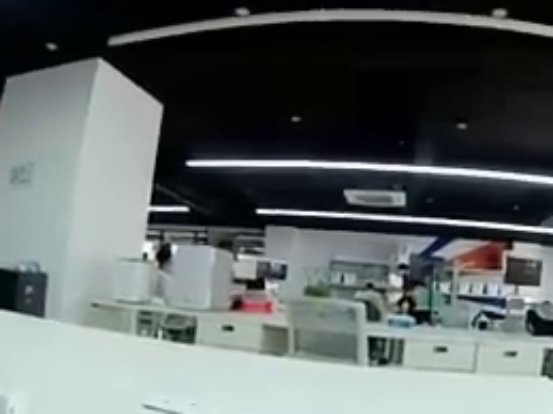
The photo places the spot at pixel column 323, row 325 at a depth of 2.2m.
The photo places the spot at pixel column 139, row 141 at a depth of 3.9m.
The photo places the spot at pixel column 193, row 304 at a depth of 2.7m.
The photo places the spot at pixel column 530, row 116 at a depth of 3.8m.
The photo places the spot at pixel column 304, row 267 at a depth of 5.6m.
The photo places the spot at pixel column 304, row 389 at a depth of 0.7m.
The spot at pixel column 496, row 269 sits 5.6m from the camera.
